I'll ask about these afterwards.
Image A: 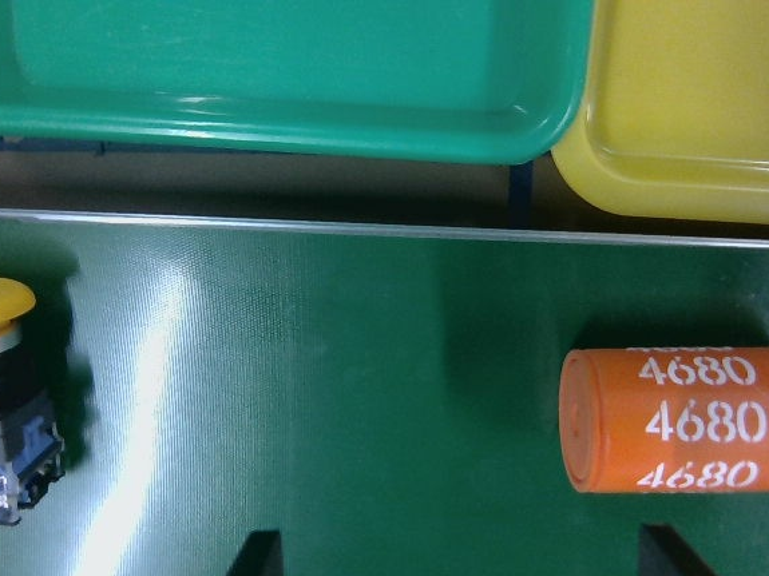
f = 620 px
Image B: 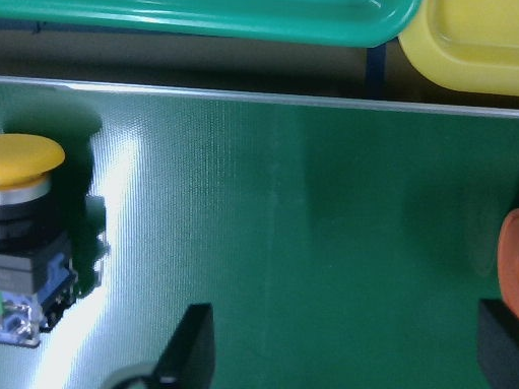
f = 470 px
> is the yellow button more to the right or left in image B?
left
